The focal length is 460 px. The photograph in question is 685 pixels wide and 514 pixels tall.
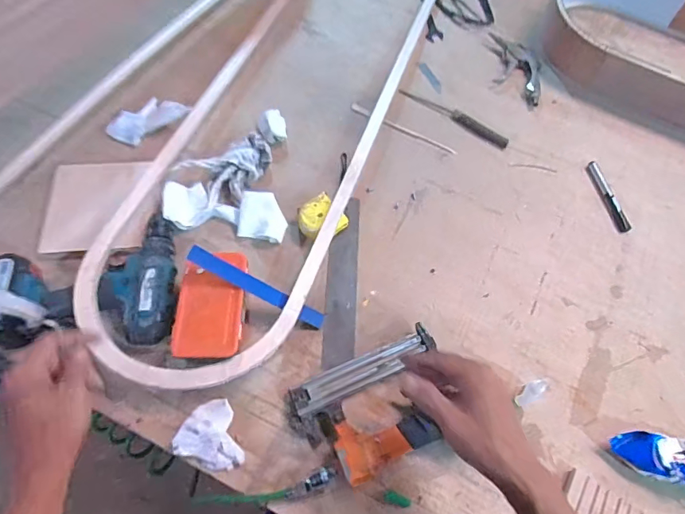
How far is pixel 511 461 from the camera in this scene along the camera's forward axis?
38.5cm

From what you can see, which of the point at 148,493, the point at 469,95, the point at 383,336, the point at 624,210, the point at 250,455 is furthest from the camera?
the point at 148,493

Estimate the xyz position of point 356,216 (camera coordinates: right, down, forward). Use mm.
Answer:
(25, -65, 745)

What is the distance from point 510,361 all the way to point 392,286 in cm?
20.2

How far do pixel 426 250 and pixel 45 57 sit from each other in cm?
64.0

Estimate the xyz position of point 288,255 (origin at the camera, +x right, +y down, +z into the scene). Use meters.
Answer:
(-0.080, -0.003, 0.711)

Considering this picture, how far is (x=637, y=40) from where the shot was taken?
3.031ft

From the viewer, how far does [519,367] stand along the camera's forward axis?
2.097 feet

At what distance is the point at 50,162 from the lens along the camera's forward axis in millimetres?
763

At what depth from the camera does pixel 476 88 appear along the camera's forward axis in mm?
874

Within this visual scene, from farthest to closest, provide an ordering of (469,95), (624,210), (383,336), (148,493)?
(148,493) > (469,95) > (624,210) > (383,336)

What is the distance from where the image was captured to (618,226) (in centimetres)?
74.1

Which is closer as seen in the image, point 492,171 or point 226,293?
point 226,293

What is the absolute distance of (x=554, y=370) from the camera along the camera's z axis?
25.12 inches

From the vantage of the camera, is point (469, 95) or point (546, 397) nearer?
point (546, 397)

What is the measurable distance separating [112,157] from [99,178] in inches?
1.59

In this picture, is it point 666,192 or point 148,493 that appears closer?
point 666,192

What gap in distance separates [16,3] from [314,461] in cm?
72.5

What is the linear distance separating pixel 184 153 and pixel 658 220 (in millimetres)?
818

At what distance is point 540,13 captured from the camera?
0.88 m

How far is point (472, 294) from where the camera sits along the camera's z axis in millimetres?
685

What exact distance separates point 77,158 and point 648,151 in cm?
97.2

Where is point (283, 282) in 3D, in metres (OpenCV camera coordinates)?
(-0.085, 0.038, 0.698)
